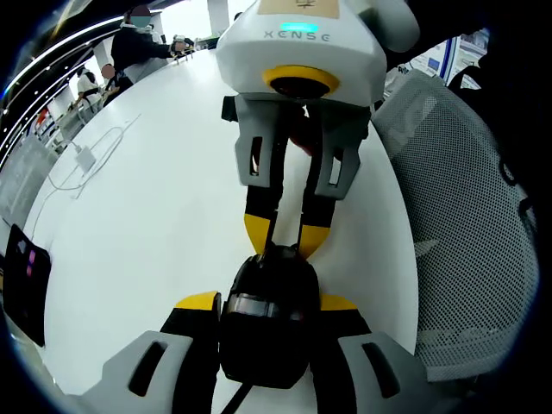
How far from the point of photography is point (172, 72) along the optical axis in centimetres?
65.0

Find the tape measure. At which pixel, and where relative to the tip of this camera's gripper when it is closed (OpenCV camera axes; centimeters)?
[264, 332], offset (-0.7, -0.5, -4.8)

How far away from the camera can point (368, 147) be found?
0.838 ft

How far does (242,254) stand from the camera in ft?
0.578

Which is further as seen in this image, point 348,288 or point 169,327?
point 348,288

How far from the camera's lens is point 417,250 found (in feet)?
0.607

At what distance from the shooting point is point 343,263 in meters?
0.168

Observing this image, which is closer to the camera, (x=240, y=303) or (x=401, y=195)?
(x=240, y=303)

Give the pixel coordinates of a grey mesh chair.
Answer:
(448, 216)

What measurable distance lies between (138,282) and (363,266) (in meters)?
0.242

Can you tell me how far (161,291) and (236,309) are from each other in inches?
4.97

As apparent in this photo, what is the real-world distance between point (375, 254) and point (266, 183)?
139 mm

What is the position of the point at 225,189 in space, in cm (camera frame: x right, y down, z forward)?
(-5.6, -2.5, 21.6)

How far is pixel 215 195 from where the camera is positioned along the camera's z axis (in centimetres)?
21.2

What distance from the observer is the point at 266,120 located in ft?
0.372

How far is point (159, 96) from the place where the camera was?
17.41 inches

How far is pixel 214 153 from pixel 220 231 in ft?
0.418

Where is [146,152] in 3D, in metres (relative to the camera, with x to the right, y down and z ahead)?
(-0.232, -0.107, 0.267)

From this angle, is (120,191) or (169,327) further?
(120,191)
